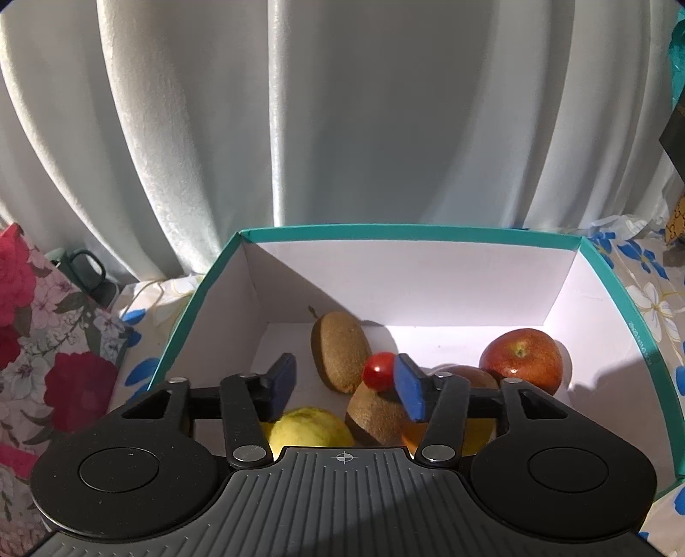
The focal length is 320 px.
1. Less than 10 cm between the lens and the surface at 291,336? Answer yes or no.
No
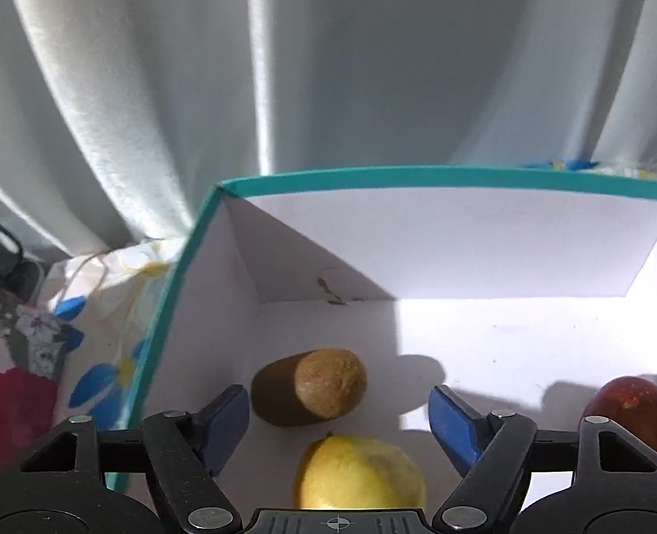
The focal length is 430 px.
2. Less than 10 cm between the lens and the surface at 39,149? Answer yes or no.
No
